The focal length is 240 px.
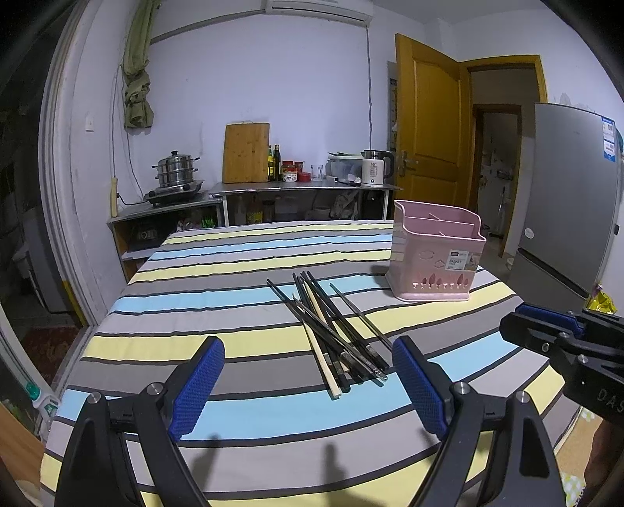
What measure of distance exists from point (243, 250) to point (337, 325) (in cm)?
30.7

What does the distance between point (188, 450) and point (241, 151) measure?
169.1cm

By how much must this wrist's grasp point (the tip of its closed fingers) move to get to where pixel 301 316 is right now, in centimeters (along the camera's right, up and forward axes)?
(-1.0, -2.5, 19.1)

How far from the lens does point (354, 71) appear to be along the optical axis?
1370 mm

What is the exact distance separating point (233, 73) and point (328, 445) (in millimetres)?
1973

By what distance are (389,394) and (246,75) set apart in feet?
6.334

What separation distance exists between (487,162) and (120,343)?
4239 mm

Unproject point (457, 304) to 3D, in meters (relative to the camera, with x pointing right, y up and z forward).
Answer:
(0.244, -0.052, 0.339)

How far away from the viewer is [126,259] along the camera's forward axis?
1.173 meters

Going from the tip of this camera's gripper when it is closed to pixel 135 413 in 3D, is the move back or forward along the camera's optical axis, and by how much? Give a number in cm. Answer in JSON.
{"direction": "back", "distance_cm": 7.8}

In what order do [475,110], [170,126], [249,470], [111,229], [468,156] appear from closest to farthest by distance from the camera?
[249,470] → [111,229] → [170,126] → [468,156] → [475,110]

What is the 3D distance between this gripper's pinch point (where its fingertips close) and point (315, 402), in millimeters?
116

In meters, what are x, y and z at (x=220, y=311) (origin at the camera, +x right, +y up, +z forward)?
(-0.127, -0.056, 0.326)

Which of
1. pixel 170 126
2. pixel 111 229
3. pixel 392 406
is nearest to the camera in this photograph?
pixel 392 406

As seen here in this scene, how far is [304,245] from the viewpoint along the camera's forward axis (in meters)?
0.545

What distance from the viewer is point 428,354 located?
24.8 centimetres

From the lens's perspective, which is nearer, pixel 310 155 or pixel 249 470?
pixel 249 470

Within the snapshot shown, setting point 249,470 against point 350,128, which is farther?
point 350,128

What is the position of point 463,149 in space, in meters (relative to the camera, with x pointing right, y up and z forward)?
(1.305, 1.038, 1.520)

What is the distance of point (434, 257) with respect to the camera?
321 millimetres

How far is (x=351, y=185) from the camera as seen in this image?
4.560ft

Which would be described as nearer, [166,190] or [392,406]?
[392,406]

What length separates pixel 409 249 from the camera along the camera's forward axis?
323mm

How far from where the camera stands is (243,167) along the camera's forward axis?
1.510 m

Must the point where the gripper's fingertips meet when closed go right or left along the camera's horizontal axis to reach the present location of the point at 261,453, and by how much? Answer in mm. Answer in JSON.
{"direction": "left", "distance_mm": 40}

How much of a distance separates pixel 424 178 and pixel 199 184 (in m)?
1.564

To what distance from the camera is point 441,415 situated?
6.1 centimetres
